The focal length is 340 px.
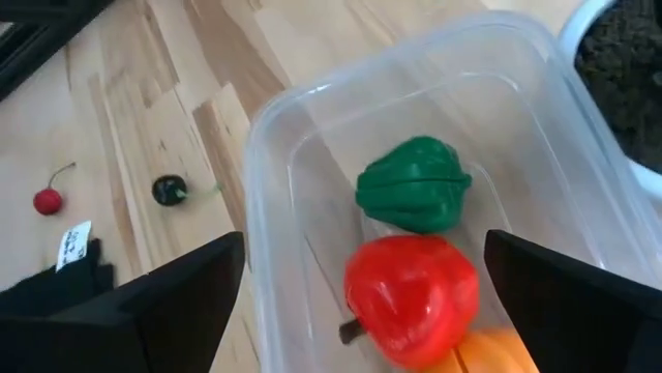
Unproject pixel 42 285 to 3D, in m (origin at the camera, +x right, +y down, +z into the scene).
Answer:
(-0.248, 0.082, 0.278)

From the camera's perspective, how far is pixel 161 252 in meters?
0.255

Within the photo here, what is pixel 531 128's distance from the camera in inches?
7.17

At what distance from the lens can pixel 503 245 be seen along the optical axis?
0.095 metres

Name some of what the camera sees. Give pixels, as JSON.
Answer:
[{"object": "clear tupperware", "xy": [309, 155]}]

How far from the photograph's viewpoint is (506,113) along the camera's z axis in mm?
189

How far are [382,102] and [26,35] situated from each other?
0.460 meters

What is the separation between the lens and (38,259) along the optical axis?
0.305m

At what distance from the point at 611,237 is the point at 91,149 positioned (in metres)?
0.409

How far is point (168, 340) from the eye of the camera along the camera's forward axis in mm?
67

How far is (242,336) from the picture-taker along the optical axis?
21.2 cm

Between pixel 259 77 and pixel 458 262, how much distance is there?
0.206 metres

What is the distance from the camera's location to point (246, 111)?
26.1 cm

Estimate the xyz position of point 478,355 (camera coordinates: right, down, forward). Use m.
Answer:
(0.057, 0.069, 0.135)

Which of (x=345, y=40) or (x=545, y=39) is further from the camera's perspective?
(x=345, y=40)

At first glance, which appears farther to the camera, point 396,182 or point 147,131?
point 147,131

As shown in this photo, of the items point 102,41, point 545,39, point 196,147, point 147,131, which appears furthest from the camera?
point 102,41

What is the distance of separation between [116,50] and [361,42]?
0.282m
